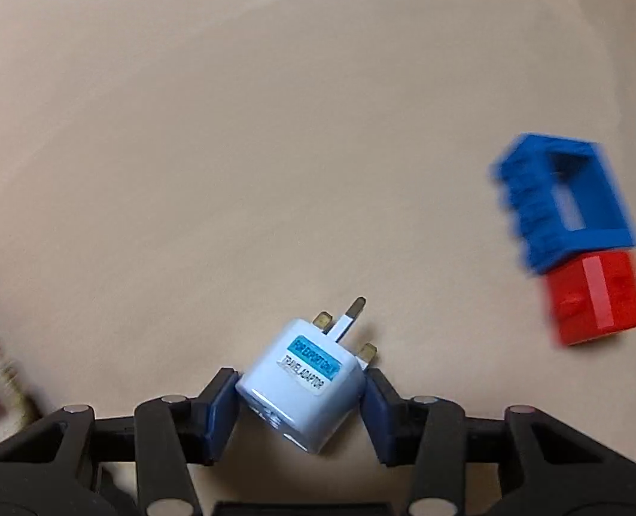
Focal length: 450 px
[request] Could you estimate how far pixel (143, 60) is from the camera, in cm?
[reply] About 21.6 centimetres from the camera.
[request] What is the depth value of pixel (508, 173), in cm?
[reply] It's about 21.3 centimetres away.
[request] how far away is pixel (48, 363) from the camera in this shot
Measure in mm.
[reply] Close to 169 millimetres.
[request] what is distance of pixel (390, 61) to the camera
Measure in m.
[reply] 0.255 metres.
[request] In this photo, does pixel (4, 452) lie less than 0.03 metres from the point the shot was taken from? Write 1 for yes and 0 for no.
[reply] 0
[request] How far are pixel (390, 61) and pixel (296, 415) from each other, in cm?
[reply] Close to 21.7 centimetres.
